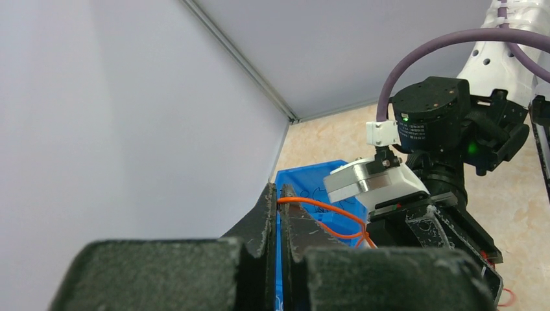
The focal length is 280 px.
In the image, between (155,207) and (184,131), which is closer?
(155,207)

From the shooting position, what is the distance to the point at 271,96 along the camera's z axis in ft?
3.55

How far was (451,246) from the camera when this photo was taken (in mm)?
212

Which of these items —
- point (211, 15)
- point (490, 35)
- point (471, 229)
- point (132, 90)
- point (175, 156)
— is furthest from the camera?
point (211, 15)

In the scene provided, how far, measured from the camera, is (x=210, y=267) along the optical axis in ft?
0.11

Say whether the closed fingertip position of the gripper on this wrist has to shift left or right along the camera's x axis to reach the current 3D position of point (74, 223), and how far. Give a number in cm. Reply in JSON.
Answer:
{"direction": "left", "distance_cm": 42.4}

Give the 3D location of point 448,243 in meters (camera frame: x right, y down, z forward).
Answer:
(0.128, 0.067, 0.210)

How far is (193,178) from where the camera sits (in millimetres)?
798

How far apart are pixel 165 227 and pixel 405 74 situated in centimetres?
81.5

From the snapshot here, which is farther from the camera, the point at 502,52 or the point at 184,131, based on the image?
the point at 184,131

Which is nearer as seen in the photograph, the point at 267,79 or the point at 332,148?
the point at 332,148

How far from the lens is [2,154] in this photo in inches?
19.98

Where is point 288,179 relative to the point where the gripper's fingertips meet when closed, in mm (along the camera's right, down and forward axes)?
(27, 51, 660)

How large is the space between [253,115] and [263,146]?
118 millimetres

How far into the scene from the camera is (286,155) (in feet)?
3.33

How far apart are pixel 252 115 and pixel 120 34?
46.5 cm

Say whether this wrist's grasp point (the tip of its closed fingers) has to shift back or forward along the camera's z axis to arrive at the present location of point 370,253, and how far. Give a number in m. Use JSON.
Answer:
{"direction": "back", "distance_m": 0.115}

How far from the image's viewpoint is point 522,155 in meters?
0.55

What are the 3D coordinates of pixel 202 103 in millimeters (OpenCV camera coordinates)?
(-237, -158, 856)

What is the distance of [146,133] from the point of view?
28.12 inches

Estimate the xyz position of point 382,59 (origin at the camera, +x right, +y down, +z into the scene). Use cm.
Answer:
(30.9, -28.6, 83.2)

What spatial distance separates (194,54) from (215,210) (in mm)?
480

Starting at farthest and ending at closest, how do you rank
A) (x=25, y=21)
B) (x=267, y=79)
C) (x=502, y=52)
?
(x=267, y=79) > (x=25, y=21) > (x=502, y=52)

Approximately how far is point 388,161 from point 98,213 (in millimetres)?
634

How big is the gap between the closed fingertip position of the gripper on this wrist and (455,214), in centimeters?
16.5

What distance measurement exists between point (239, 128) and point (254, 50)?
26.9cm

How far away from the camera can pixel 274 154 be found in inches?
42.13
